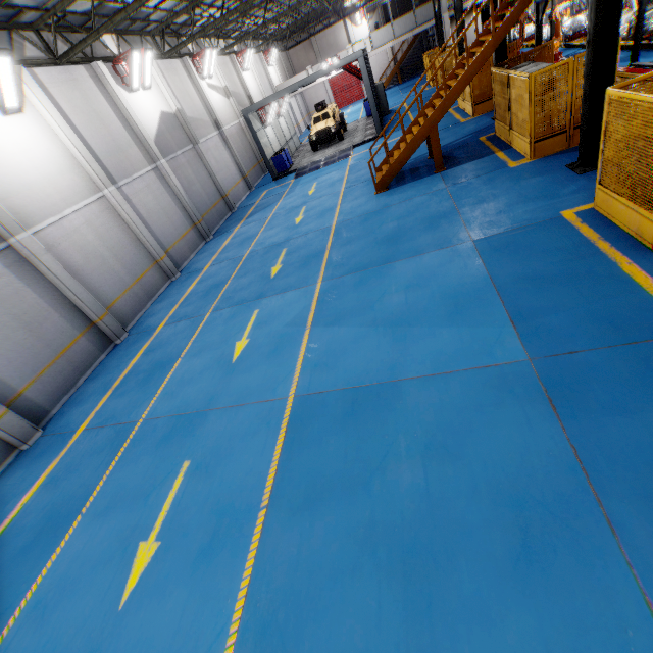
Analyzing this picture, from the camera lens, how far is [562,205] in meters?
7.61

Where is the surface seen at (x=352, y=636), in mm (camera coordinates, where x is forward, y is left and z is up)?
(3324, -265, -3153)

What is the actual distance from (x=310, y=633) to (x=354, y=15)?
51.9 meters

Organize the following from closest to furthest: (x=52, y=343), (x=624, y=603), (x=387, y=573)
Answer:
(x=624, y=603) < (x=387, y=573) < (x=52, y=343)

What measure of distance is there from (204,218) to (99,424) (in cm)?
1286

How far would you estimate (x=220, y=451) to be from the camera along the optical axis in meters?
5.88

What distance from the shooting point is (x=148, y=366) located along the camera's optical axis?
9.34m

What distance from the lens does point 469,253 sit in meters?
7.57

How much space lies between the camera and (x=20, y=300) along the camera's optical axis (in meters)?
9.12

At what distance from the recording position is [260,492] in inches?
195

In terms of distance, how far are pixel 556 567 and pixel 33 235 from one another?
1379 cm

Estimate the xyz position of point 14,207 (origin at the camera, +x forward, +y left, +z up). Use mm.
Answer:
(9469, 9040, 3447)

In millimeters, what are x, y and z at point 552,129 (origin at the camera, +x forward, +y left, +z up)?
(9789, -6776, 5919)

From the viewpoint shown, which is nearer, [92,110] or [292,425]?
[292,425]

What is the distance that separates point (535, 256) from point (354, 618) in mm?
6780

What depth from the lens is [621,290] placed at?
206 inches

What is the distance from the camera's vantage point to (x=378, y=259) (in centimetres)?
898

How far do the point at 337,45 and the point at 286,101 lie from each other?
69.6 ft

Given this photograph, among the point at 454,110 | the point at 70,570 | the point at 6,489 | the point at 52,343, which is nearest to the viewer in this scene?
the point at 70,570

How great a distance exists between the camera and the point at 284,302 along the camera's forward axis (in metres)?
9.17

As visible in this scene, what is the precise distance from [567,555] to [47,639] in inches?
262

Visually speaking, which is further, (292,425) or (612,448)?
(292,425)

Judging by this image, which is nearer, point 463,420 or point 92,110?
point 463,420
